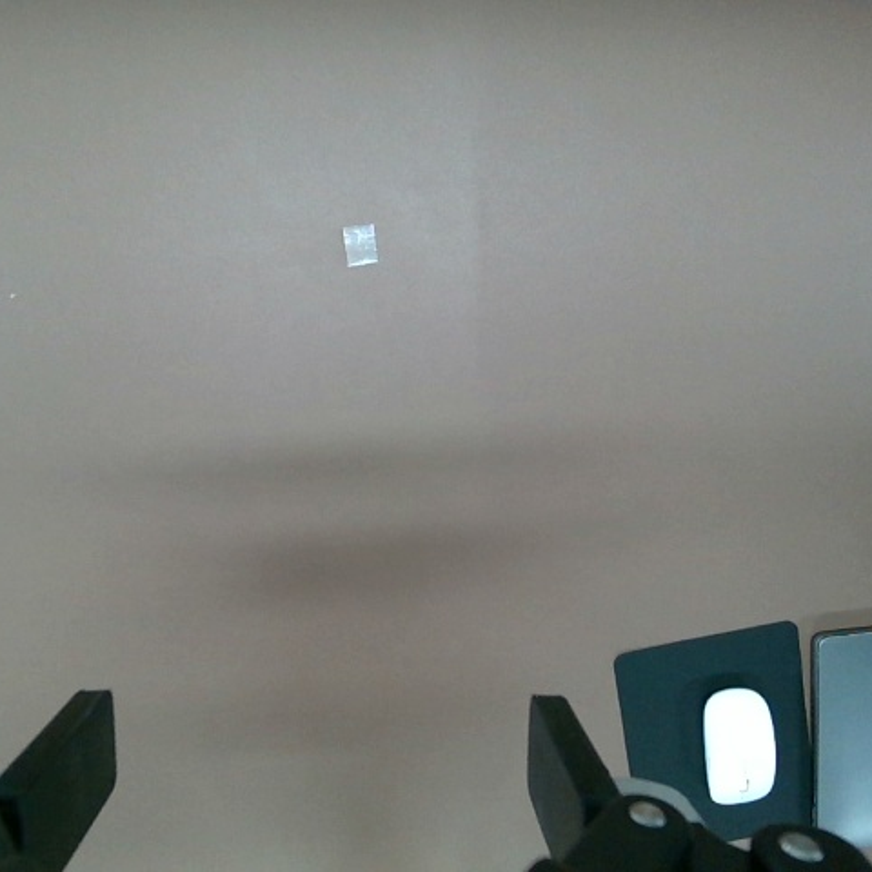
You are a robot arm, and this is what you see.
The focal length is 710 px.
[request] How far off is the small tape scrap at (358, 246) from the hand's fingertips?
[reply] ~44.1 centimetres.
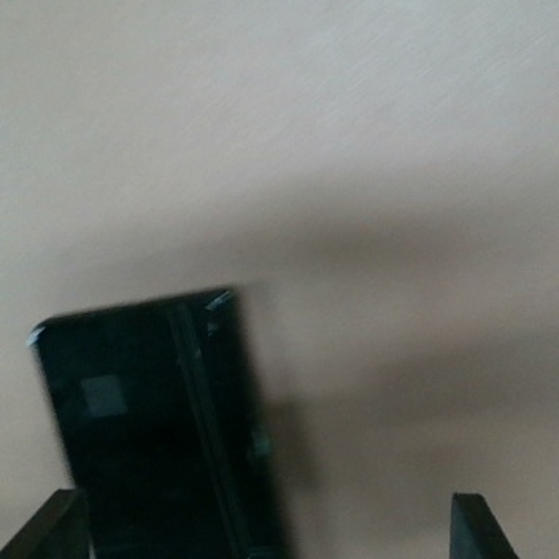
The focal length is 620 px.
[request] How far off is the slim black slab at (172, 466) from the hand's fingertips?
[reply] ~6.0 centimetres.
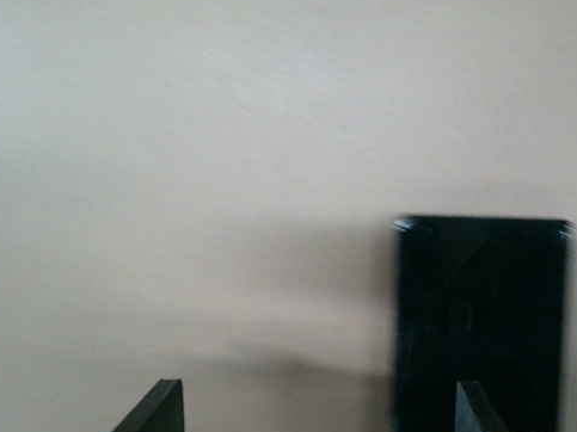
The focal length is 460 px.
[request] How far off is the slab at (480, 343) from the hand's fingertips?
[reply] ~6.2 centimetres.
